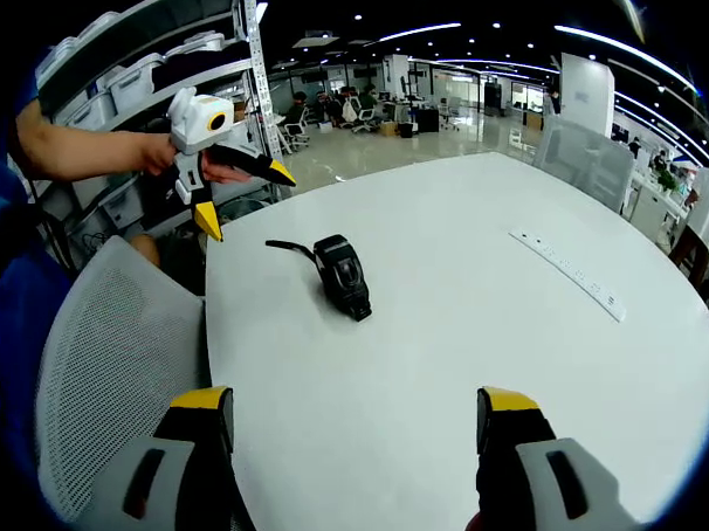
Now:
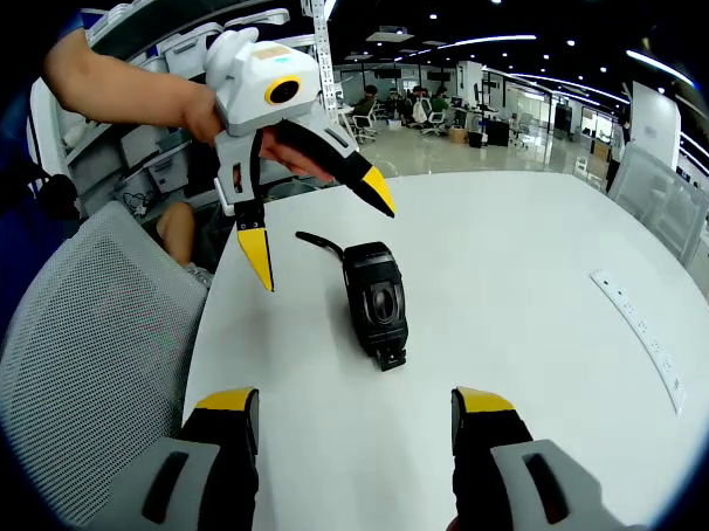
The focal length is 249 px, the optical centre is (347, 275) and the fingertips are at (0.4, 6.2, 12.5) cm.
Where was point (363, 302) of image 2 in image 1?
[335, 273]
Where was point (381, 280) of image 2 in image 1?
[345, 257]
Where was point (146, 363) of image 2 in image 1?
[169, 363]
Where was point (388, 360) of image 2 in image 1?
[359, 312]
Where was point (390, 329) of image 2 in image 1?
[356, 289]
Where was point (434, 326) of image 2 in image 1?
[393, 290]
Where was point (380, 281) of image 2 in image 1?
[344, 258]
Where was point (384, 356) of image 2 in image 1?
[356, 310]
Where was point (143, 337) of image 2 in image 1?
[159, 344]
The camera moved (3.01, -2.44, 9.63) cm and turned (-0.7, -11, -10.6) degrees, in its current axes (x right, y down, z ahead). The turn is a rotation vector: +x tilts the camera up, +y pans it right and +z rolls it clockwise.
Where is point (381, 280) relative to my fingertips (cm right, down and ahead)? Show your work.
Match in image 1: (345, 257)
Lens distortion: small
With the camera's turn undone = (345, 257) rotated by (0.7, 11, 10.6) degrees = (397, 258)
Parallax in y = 258 − 280 = -22 px
Pixels from centre = 258 − 275 = -17 px
Depth = (focal length × move down − pixels from centre × move ahead) ÷ parallax = (249 × (-2.44) − (-17) × 9.63) ÷ (-22) = (-607.56 − (-163.71)) ÷ (-22) = -443.85 ÷ (-22) = 20.2 cm
Right of the camera = (x − centre x) × depth ÷ focal length = (381 − 347) × 20.2 ÷ 249 = 2.8 cm
Down from the camera = (y − centre y) × depth ÷ focal length = (280 − 275) × 20.2 ÷ 249 = 0.4 cm
Offset = (right, down, depth) − fingertips = (2.8, 0.4, 20.2) − (0.4, 6.2, 12.5) = (2.4, -5.8, 7.7) cm
Between the fingers? no
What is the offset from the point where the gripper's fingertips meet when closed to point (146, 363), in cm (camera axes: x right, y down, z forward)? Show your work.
Match in image 1: (169, 363)
Lens distortion: too large to triangulate
Estimated depth ≈ 20.0 cm
Right of the camera ≈ -22.8 cm
Down from the camera ≈ 10.0 cm
Offset = (right, down, depth) − fingertips = (-22.8, 10.0, 20.0) − (0.4, 6.2, 12.5) = (-23.2, 3.8, 7.5) cm
Between the fingers? no
